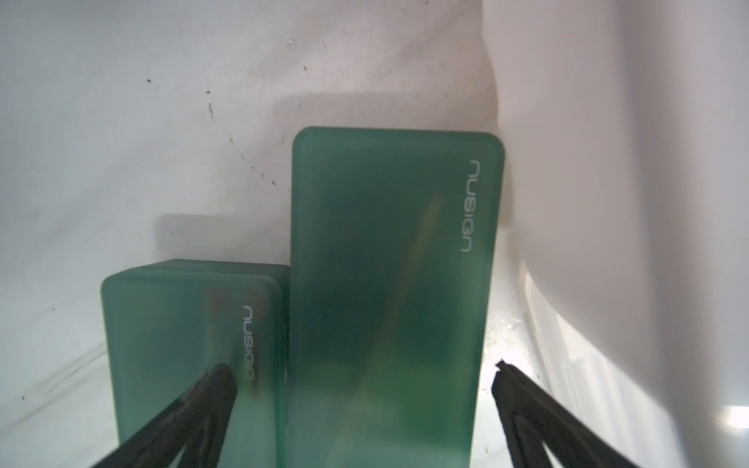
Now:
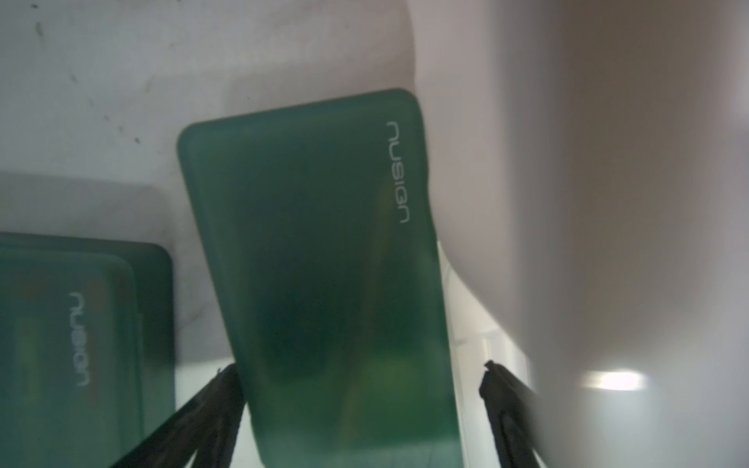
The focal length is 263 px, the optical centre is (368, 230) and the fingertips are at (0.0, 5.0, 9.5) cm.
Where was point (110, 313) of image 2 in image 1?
[270, 322]
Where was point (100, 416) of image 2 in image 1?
[261, 407]
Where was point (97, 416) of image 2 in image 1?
[259, 407]
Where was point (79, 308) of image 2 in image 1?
[249, 318]
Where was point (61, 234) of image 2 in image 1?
[221, 259]
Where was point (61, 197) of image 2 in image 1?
[221, 231]
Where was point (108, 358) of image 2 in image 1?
[268, 359]
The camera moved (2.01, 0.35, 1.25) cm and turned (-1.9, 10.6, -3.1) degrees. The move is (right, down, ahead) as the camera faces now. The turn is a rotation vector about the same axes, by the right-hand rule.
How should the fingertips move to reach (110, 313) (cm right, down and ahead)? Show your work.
In image 1: (270, 322)
Lens distortion: small
Without the rotation = (270, 322) rotated by (1.9, -10.6, 3.1) degrees = (206, 313)
Disparity in x = 206 - 110 = 96 px
Pixels from centre = 206 - 368 = -162 px
Depth = (focal length × move right - pixels from centre × move ahead) / disparity = (263 × 2.01 - (-162) × 1.25) / 96 = (528.63 - (-202.5)) / 96 = 731.13 / 96 = 7.6 cm
Right of the camera = (x - centre x) × depth / focal length = (110 - 368) × 7.6 / 263 = -7.5 cm
Down from the camera = (y - centre y) × depth / focal length = (313 - 230) × 7.6 / 263 = 2.4 cm
From the fingertips = (right, down, depth) - fingertips = (-7.5, 2.4, 7.6) - (0.0, 5.0, 9.5) = (-7.5, -2.6, -1.9) cm
If I closed now, would that point be between the fingertips? no
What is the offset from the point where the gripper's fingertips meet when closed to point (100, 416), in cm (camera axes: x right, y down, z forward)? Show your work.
In image 1: (261, 407)
Lens distortion: small
Without the rotation = (261, 407) rotated by (1.9, -10.6, 3.1) degrees = (192, 404)
Disparity in x = 192 - 100 = 92 px
Pixels from centre = 192 - 368 = -176 px
Depth = (focal length × move right - pixels from centre × move ahead) / disparity = (263 × 2.01 - (-176) × 1.25) / 92 = (528.63 - (-220)) / 92 = 748.63 / 92 = 8.1 cm
Right of the camera ≈ -8.4 cm
Down from the camera ≈ 5.4 cm
From the fingertips = (right, down, depth) - fingertips = (-8.4, 5.4, 8.1) - (0.0, 5.0, 9.5) = (-8.4, 0.4, -1.4) cm
If I closed now, would that point be between the fingertips? no
